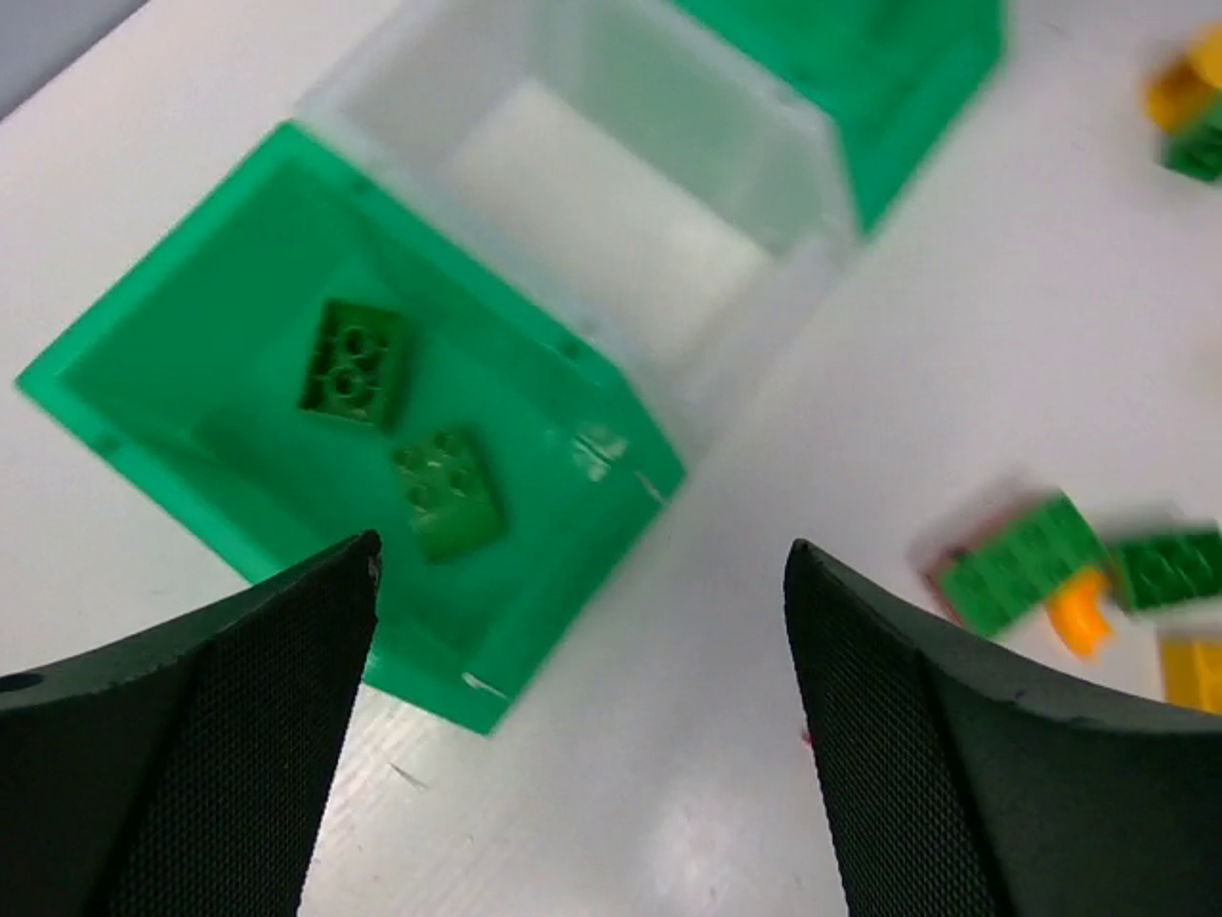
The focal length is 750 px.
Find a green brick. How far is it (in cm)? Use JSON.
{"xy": [455, 514], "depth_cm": 28.1}
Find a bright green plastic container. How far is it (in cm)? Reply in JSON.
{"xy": [176, 377], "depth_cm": 26.8}
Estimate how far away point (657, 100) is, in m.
0.297
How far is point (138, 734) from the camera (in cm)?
7.5
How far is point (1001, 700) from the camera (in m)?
0.073
